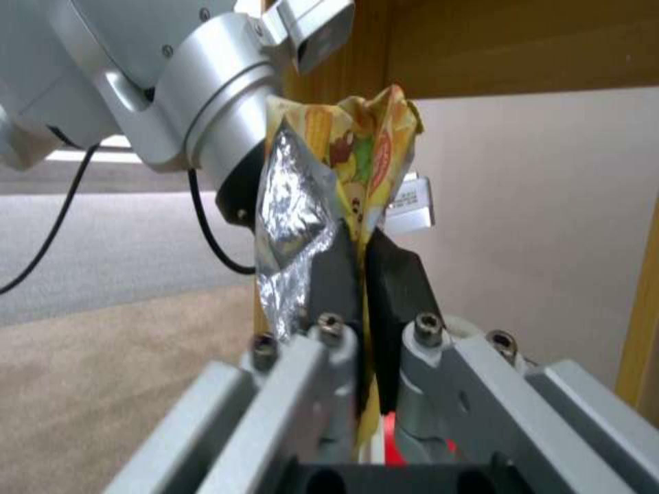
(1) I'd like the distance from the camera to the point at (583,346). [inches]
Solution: 32.3 in.
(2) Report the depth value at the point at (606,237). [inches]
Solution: 30.2 in.
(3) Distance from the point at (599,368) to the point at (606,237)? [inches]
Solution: 9.5 in.
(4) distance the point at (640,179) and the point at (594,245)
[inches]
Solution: 5.4 in.
